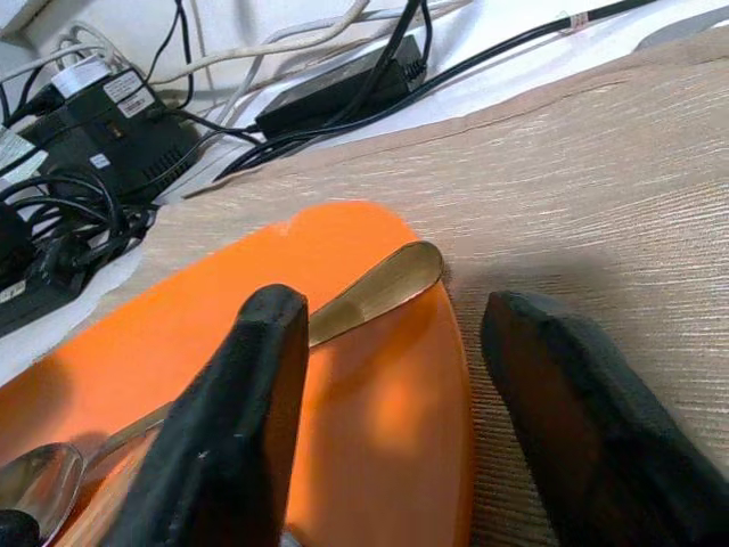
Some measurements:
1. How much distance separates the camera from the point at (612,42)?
about 24 cm
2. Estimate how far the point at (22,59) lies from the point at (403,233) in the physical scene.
about 64 cm
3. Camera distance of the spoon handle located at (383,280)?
about 13 cm
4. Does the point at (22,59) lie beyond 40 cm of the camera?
yes
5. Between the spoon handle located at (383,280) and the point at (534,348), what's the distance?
about 6 cm
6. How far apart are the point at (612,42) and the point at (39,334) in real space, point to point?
about 40 cm
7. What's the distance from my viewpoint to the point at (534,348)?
about 8 cm
